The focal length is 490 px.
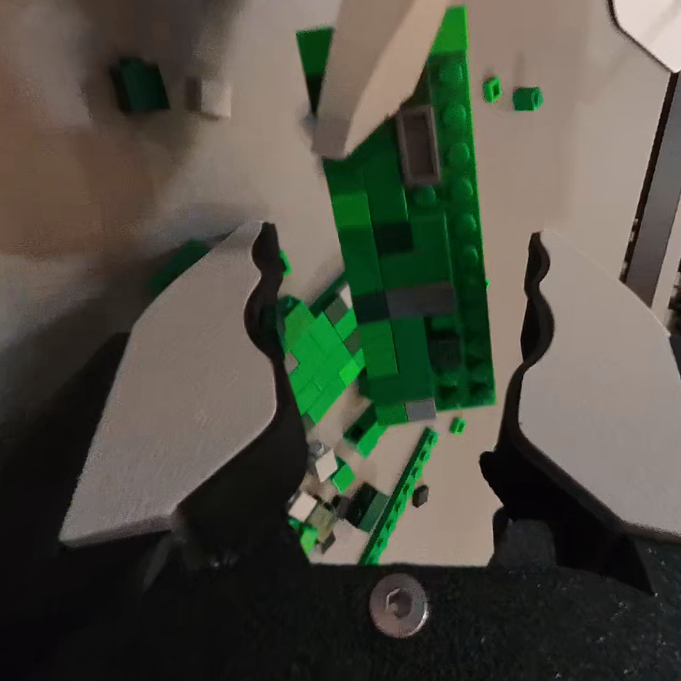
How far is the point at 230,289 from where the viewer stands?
102 mm

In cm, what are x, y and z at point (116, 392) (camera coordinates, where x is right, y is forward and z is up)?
(-3.4, 8.4, -0.7)

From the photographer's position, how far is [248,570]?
0.059 m

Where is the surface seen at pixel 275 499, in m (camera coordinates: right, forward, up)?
(-0.009, 0.079, -0.023)

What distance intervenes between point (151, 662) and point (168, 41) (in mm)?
116

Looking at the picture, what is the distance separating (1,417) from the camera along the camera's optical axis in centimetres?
11.9

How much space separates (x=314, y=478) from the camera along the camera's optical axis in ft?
0.626

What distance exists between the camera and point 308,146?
14.3 centimetres

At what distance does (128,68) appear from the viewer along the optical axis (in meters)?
0.101

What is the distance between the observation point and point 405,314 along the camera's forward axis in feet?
0.380

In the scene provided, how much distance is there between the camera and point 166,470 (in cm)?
7.3

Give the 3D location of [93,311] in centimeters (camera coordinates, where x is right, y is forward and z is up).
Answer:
(-5.6, 12.3, 0.8)

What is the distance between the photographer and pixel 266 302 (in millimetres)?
102

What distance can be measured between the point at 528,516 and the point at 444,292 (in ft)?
0.173

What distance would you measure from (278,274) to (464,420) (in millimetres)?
167
